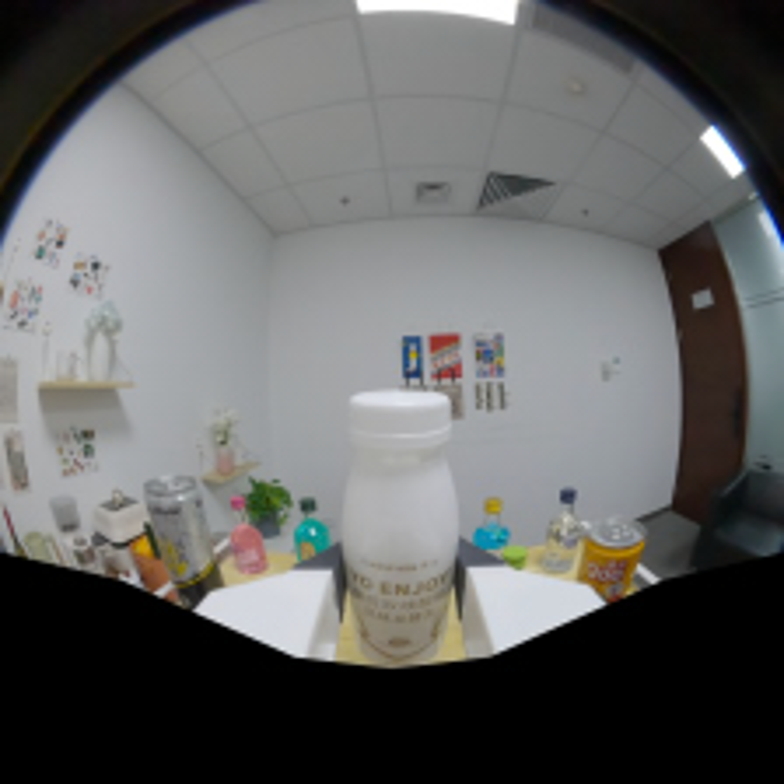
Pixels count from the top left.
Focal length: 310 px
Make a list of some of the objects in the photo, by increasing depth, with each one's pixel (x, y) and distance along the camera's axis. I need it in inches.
orange soda can: [610, 554], 6.0 in
silver beverage can: [173, 505], 7.0 in
clear glass bottle: [565, 533], 10.2 in
clear glass bottle: [491, 537], 10.7 in
clear glass bottle: [309, 537], 11.3 in
pink glass bottle: [246, 540], 11.7 in
green potted plant: [267, 505], 51.8 in
white flower vase: [225, 456], 51.9 in

